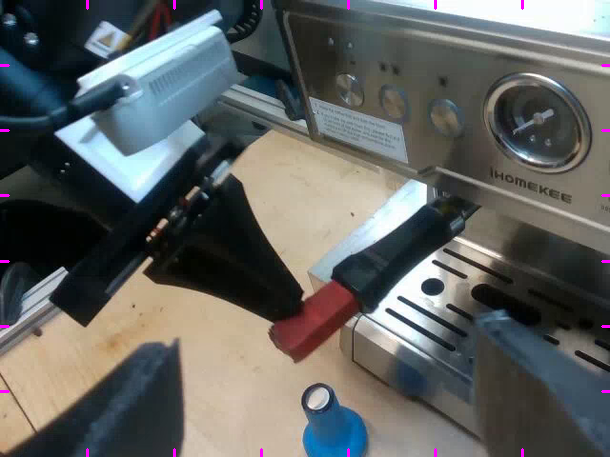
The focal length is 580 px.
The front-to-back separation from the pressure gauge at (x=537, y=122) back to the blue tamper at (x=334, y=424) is 18.2 cm.
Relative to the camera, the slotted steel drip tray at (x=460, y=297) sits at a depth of 46.4 cm.
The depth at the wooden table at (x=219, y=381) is 53.0 cm.
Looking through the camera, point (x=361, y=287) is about 30.7 cm away.
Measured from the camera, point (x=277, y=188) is 71.7 cm away.
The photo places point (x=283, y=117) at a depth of 79.3 cm.
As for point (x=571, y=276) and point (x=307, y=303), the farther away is point (x=571, y=276).
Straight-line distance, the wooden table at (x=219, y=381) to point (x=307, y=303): 25.3 cm.
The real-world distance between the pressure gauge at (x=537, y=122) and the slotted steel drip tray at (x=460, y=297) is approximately 24.6 cm.
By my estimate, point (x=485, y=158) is 27.0 cm from the camera.
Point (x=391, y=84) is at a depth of 28.4 cm.
